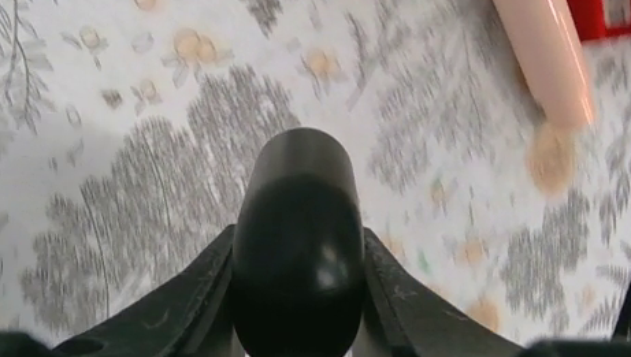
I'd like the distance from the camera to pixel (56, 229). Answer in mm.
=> about 214 millimeters
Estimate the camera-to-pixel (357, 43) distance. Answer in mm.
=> about 274 millimeters
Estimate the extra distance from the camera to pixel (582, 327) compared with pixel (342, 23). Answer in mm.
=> about 99 millimeters
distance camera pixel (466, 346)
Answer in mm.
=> about 74 millimeters
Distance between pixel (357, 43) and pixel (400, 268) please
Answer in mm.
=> about 183 millimeters
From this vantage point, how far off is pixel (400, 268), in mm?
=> about 109 millimeters
